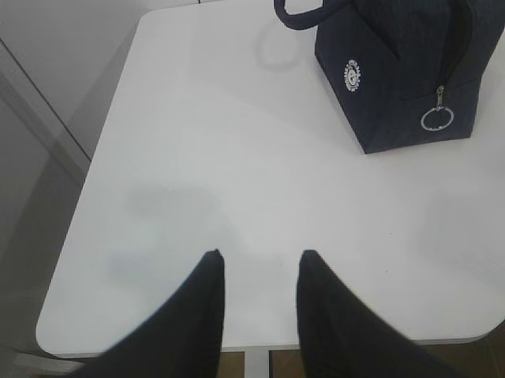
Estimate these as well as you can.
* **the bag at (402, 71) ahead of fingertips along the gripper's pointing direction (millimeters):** 260
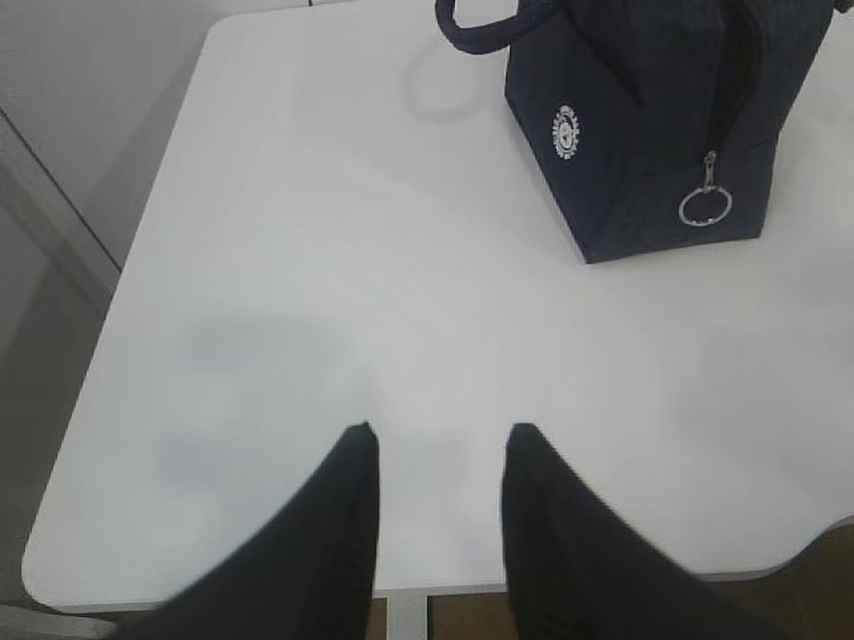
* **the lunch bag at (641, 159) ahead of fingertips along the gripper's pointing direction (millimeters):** 271
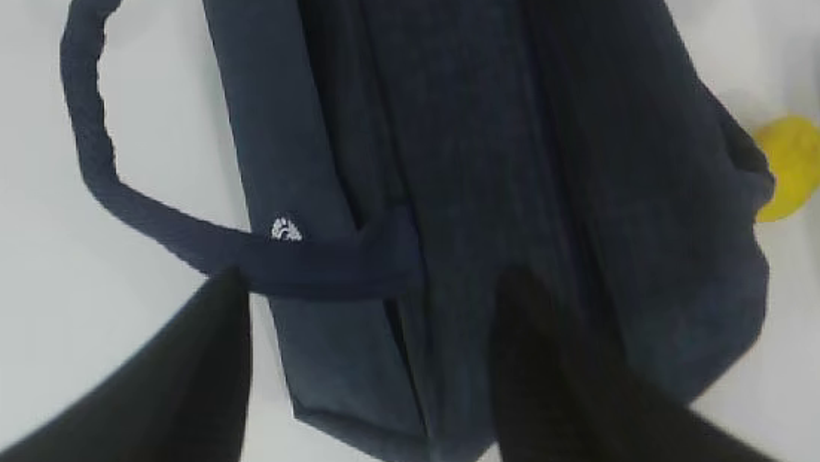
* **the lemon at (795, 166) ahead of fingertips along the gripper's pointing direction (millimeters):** 268
